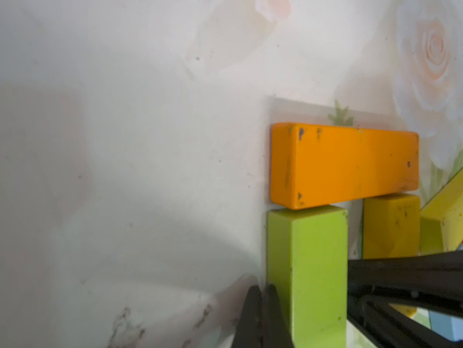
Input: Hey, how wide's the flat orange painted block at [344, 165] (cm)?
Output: Best guess: 2.7 cm.
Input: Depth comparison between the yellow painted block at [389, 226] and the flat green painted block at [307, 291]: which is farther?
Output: The yellow painted block is further.
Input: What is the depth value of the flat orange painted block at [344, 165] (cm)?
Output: Looks like 10.3 cm.
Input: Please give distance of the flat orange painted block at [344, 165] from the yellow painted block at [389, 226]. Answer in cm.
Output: Straight line: 4.3 cm.
